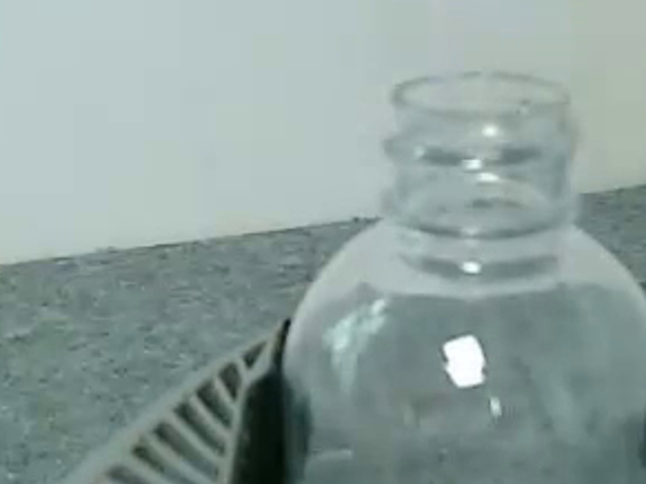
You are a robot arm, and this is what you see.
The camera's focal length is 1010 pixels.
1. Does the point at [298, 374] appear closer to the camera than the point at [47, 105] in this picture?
yes
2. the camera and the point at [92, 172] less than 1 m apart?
yes
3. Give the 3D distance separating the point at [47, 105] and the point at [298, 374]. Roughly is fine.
0.39 m
